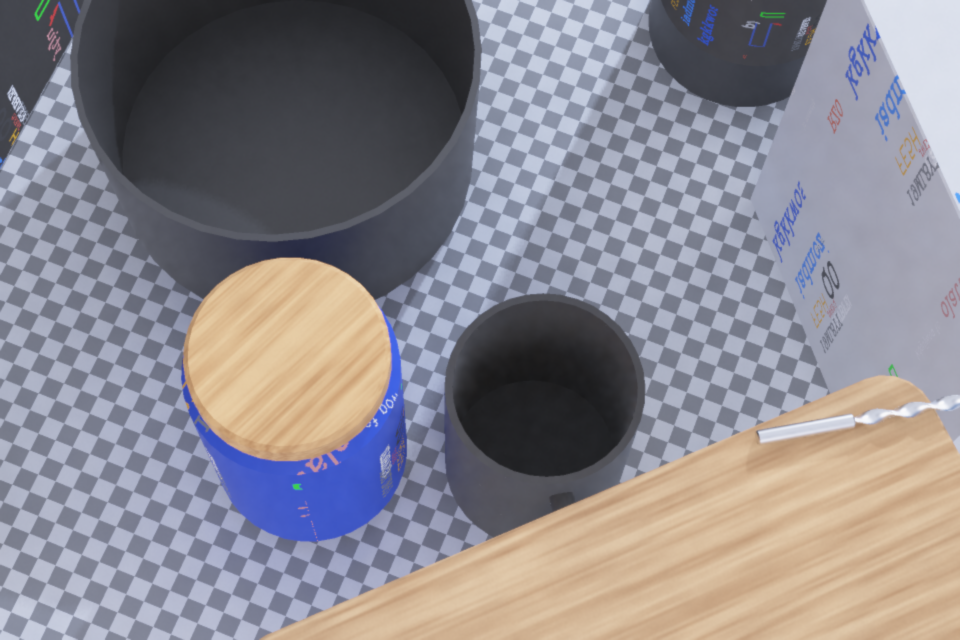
Q: Measure how much further back the mug at (538, 409) is relative to the jar at (297, 397). Give it in inches. A rough figure will do.
A: Something like 5 inches.
Q: depth of pixel (517, 498)
Give it in inches. A rough figure will do.
A: I'd estimate 27 inches.
Q: Could you estimate how far pixel (342, 446) is from the camera? Give it in inches. A rough figure will do.
A: It's 25 inches away.
Q: What's the distance from my viewpoint to pixel (343, 130)? Give it in inches. A rough figure will do.
A: Pixel (343, 130) sits about 32 inches away.
